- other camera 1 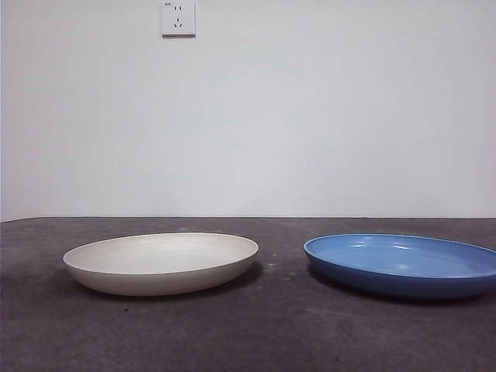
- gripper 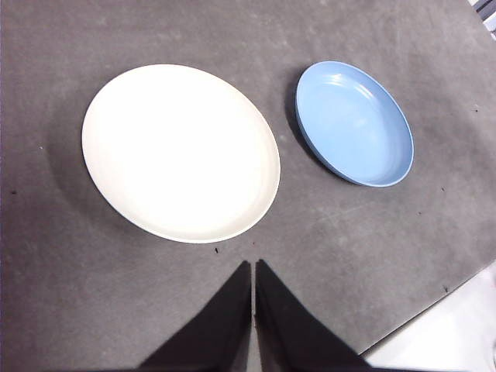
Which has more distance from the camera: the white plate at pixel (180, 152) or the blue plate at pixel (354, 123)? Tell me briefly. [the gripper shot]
My answer is the blue plate.
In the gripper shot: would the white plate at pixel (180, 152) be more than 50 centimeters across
no
